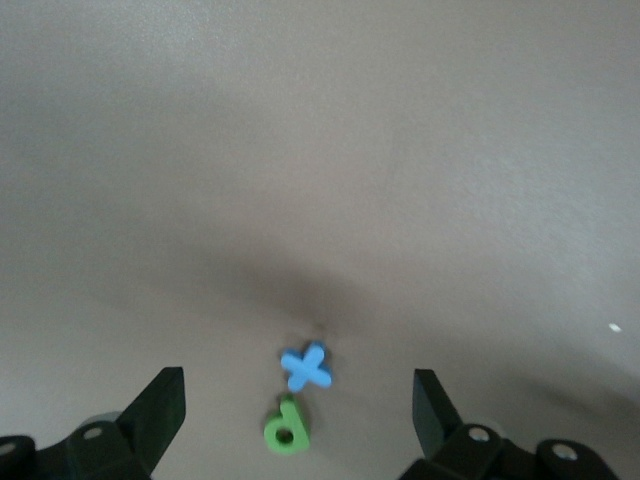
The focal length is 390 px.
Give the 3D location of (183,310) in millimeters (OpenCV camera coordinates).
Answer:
(-76, 36, 211)

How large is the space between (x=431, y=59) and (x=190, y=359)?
0.200 meters

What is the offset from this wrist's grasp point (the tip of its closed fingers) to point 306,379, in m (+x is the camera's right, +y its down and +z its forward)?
(0.001, 0.011, 0.045)

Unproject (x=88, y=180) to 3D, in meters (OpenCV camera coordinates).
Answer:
(-0.120, -0.033, 0.196)

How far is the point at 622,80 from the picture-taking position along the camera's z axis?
0.595 ft

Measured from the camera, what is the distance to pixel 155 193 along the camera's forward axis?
19.7cm

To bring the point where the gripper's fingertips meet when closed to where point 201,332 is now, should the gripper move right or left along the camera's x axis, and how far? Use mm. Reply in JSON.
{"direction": "left", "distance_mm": 57}

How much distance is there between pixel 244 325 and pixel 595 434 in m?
0.212

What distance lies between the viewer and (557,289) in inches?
8.04

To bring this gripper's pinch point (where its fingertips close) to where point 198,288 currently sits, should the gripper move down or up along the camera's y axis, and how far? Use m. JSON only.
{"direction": "up", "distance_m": 0.038}

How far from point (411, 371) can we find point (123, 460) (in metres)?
0.162

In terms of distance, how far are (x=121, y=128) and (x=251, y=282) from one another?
0.101 metres

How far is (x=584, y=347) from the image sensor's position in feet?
0.692

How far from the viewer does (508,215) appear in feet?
0.644

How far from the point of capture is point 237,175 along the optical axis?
7.66 inches

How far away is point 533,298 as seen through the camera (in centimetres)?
20.5

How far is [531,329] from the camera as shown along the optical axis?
0.687 ft

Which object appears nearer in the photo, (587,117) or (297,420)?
(587,117)

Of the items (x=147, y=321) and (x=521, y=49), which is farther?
(x=147, y=321)

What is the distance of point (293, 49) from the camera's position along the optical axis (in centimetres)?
18.1

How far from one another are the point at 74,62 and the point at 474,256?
8.65 inches

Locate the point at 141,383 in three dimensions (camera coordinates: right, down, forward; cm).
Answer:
(-10.5, 8.0, 22.1)

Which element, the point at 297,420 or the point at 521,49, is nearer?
the point at 521,49

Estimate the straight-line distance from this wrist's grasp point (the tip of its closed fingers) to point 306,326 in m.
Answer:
0.050

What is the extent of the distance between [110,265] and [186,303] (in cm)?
4.5
